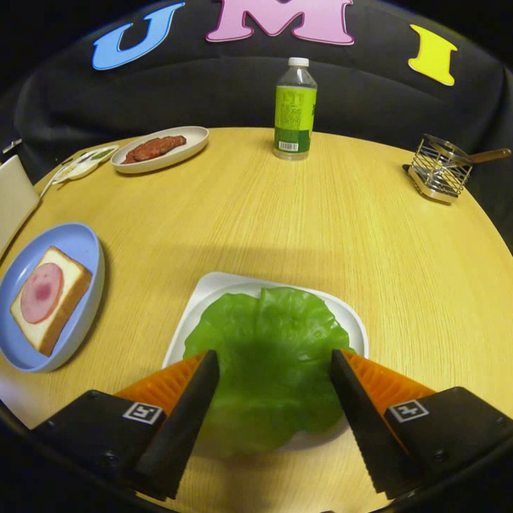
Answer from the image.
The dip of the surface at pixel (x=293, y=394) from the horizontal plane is 1°.
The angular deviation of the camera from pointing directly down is 37°.
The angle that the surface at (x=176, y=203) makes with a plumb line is 90°.
